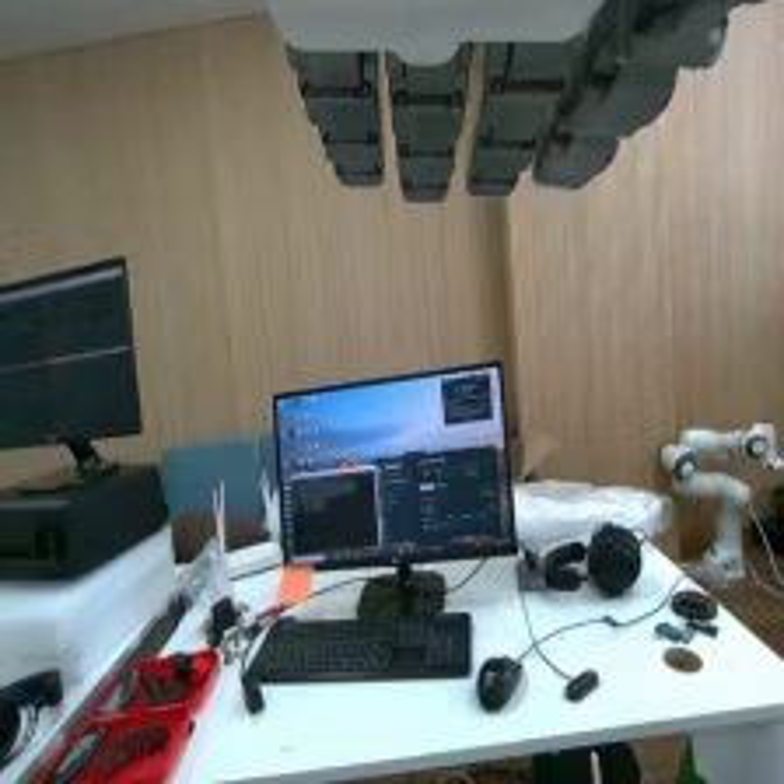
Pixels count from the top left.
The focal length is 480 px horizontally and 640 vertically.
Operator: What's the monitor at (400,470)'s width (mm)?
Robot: 526
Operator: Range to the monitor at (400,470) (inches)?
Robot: 43.1
